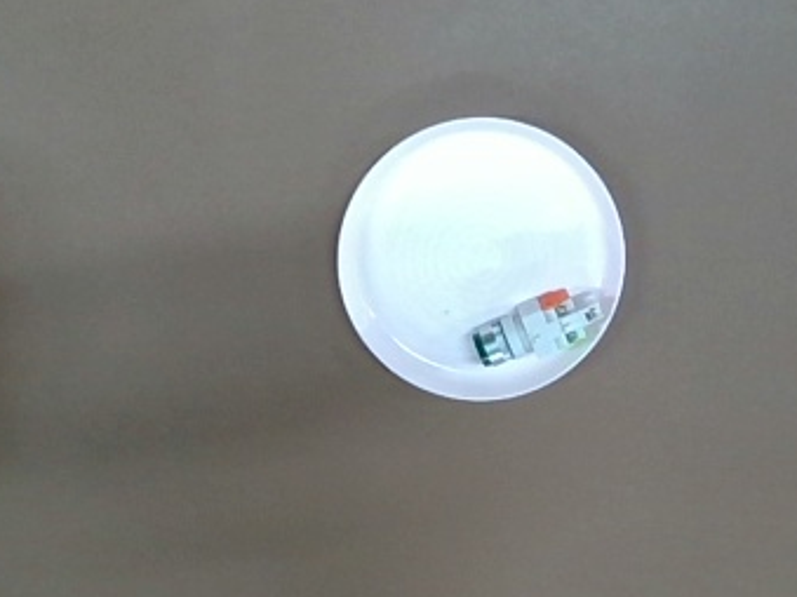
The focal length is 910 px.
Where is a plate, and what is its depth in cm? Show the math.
Pixel: (478, 219)
Edge pixels: (381, 159), (582, 360)
Size in the image = sqrt((582 - 381)**2 + (360 - 159)**2) = 284 px
Physical size ~ 18.4 cm
Distance from the camera = focal length * physical size / size in the image = 910 * 18.4 / 284 = 59.0 cm
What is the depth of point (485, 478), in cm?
64.0
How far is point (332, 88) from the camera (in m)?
0.580
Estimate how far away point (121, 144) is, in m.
0.592
